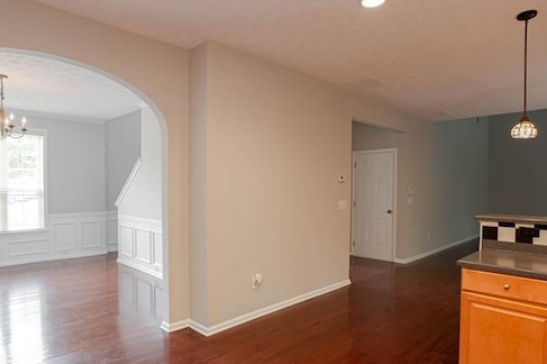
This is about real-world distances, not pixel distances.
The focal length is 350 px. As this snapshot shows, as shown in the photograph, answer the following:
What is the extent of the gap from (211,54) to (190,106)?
1.78 feet

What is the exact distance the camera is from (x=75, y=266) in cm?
608

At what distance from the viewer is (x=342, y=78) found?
14.5 ft

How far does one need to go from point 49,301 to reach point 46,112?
3.99 metres

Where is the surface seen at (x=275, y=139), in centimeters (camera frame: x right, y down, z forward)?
(2, -47, 396)

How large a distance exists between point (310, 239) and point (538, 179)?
24.9ft

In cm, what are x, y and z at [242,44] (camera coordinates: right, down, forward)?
(-30, -131, 342)

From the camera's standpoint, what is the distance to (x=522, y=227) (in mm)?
2698

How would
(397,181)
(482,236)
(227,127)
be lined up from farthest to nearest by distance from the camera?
(397,181) > (227,127) > (482,236)

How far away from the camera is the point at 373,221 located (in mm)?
6785

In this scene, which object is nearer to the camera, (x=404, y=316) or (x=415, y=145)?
(x=404, y=316)

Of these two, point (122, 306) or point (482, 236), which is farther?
point (122, 306)

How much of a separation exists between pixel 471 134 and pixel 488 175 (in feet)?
5.52

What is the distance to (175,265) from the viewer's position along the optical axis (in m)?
3.44

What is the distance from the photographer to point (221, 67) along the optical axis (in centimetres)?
345

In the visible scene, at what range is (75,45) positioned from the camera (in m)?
2.83

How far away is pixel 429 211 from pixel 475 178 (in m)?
2.81

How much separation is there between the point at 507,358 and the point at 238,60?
3.30 meters

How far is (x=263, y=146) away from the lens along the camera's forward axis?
12.5 feet

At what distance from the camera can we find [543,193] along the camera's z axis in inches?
345

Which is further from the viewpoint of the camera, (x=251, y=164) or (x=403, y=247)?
(x=403, y=247)

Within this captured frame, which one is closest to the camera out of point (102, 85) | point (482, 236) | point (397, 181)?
point (482, 236)

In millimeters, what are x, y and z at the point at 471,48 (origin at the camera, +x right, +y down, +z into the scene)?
(1923, -1290, 3533)
